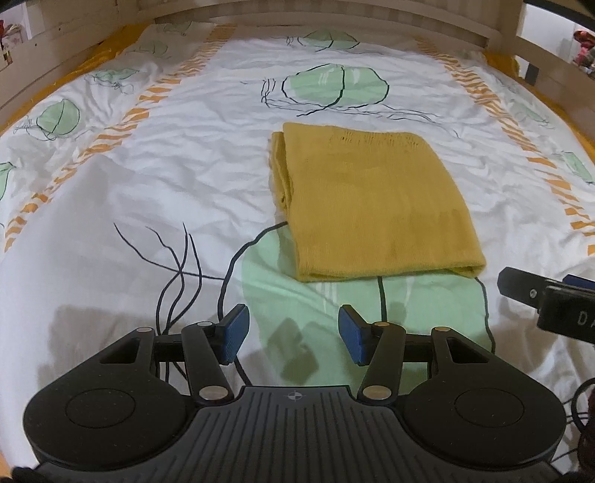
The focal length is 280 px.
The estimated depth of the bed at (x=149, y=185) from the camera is 26 cm.
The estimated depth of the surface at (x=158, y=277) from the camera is 18 cm.
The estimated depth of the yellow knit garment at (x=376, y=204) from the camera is 24 cm.
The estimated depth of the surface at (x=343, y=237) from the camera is 22 cm.
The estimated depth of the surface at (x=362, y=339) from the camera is 10 cm.
